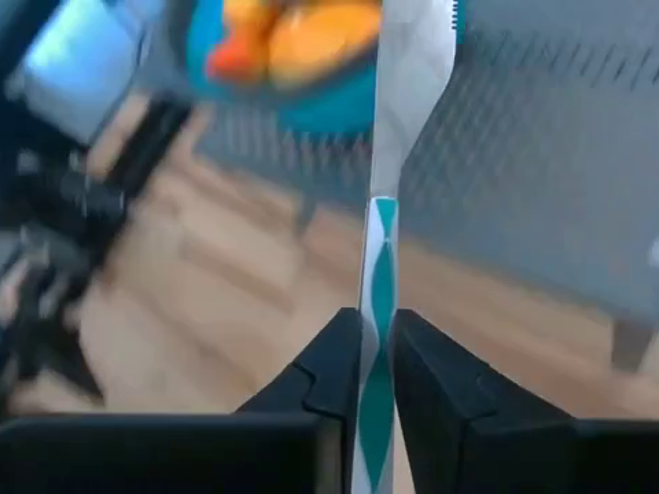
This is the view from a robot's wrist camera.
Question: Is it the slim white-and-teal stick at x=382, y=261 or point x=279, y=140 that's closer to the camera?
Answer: the slim white-and-teal stick at x=382, y=261

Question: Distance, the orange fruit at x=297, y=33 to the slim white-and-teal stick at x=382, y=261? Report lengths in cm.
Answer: 18.4 centimetres

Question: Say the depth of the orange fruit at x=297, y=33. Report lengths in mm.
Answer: 243 millimetres

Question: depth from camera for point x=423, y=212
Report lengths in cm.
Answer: 23.5 centimetres

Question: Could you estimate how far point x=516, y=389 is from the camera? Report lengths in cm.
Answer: 6.6 centimetres

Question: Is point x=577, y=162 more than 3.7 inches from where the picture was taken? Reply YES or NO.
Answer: YES

